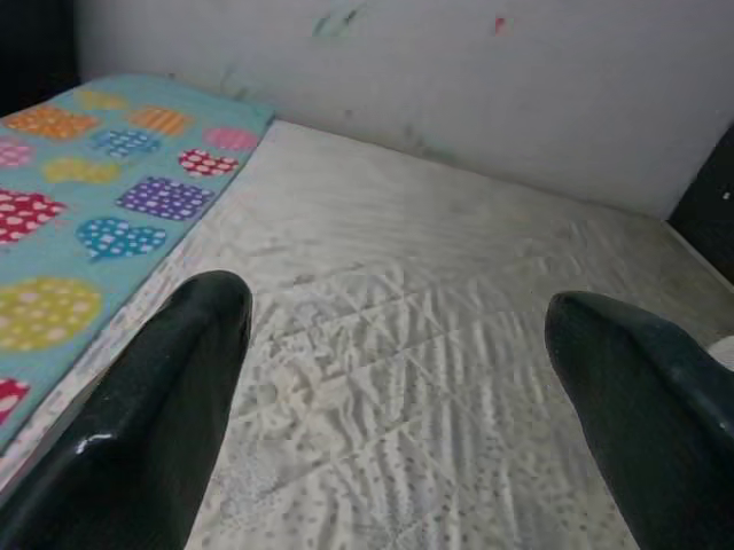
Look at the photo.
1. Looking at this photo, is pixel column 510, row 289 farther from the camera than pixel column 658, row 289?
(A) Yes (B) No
B
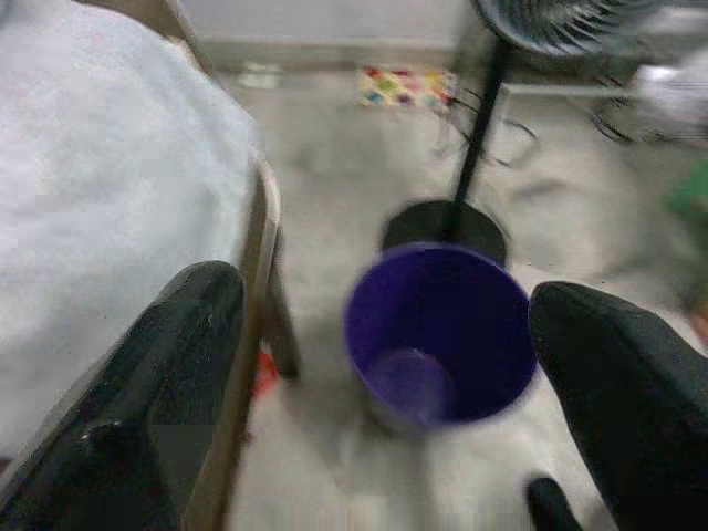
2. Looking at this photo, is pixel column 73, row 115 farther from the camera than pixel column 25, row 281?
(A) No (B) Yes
B
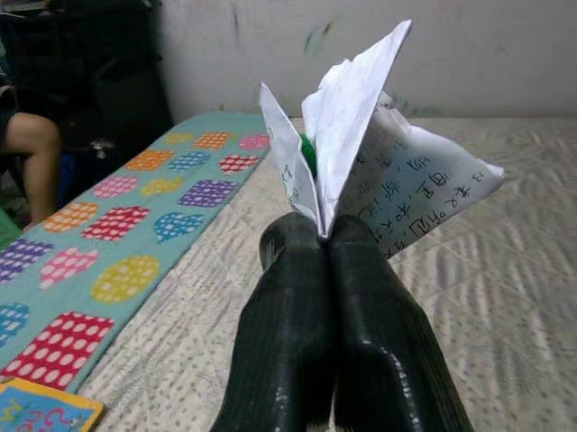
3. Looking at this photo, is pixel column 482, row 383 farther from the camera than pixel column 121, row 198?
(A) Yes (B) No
B
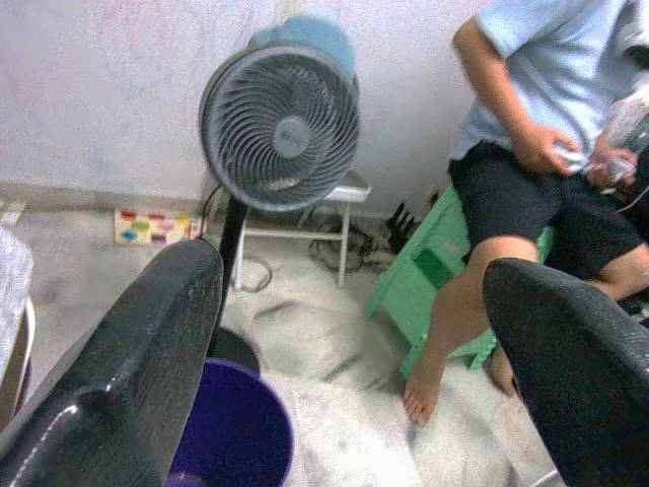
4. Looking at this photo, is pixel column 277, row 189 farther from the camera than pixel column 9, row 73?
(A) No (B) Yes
A
